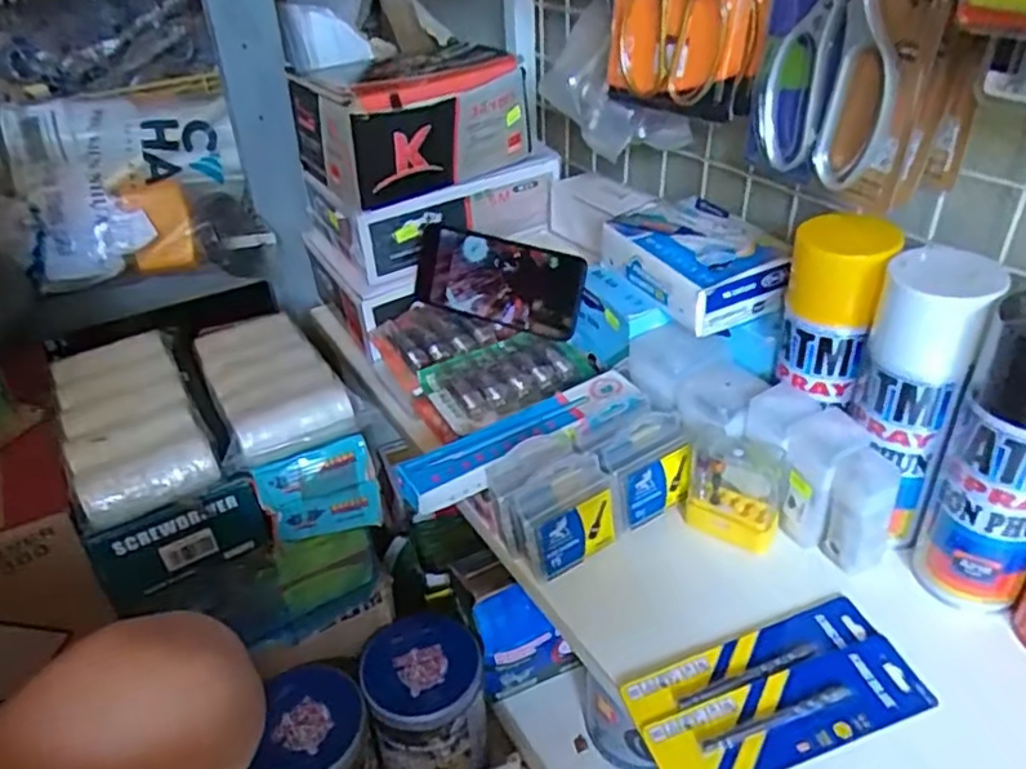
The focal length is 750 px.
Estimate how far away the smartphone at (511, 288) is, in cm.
67.1
